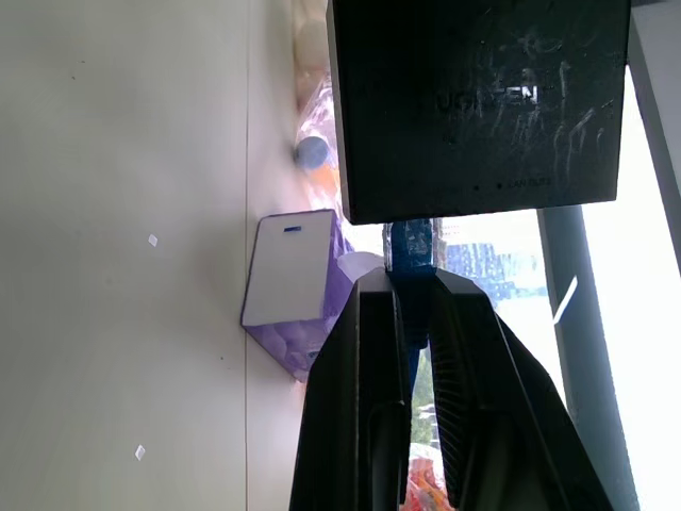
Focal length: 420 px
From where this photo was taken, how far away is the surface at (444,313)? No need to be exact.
7 cm

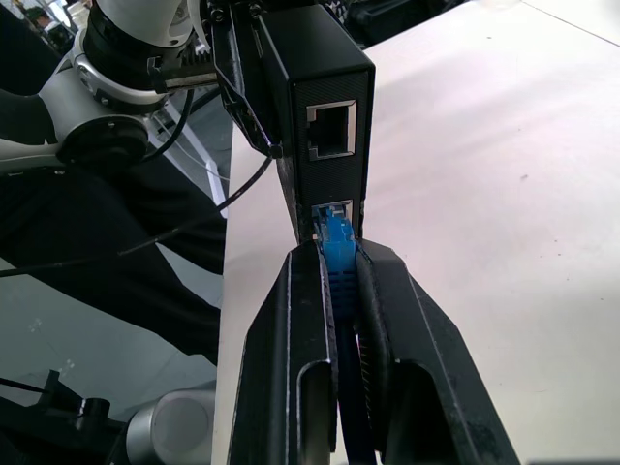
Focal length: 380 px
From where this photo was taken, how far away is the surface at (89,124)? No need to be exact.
25 cm

